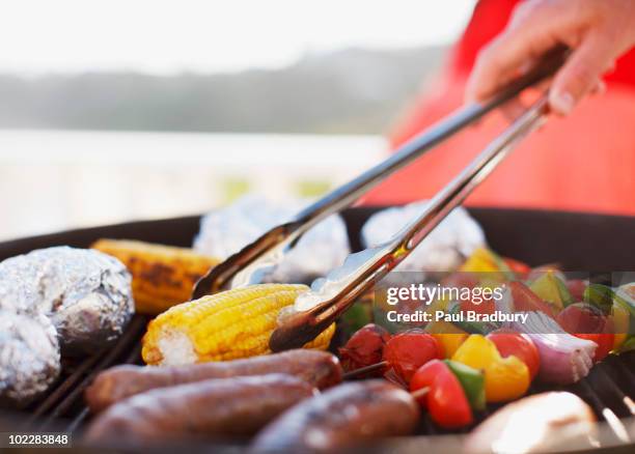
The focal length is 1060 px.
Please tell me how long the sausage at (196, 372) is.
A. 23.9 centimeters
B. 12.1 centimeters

B

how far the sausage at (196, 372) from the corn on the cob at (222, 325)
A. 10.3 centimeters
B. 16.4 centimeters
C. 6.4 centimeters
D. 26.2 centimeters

C

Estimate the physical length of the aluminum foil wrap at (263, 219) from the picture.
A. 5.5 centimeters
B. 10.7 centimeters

B

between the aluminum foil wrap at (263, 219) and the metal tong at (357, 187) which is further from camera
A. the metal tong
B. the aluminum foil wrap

B

